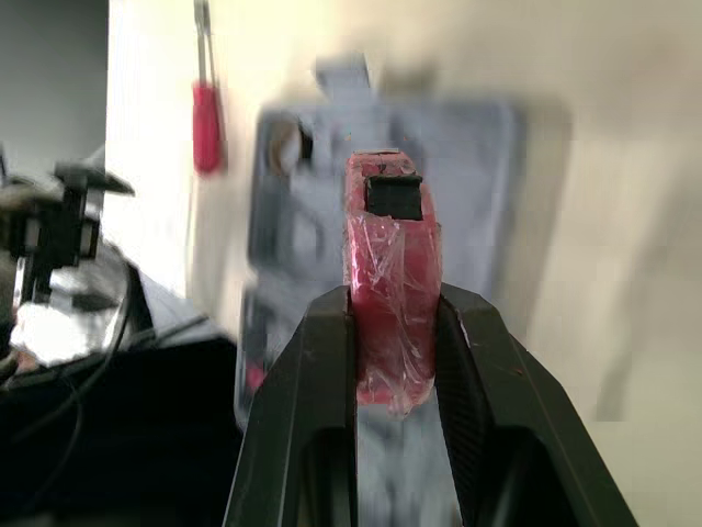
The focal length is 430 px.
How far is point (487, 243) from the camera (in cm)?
18.5
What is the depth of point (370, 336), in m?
0.085
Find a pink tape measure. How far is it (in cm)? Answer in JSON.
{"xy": [393, 240], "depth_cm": 8.2}
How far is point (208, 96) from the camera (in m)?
0.389
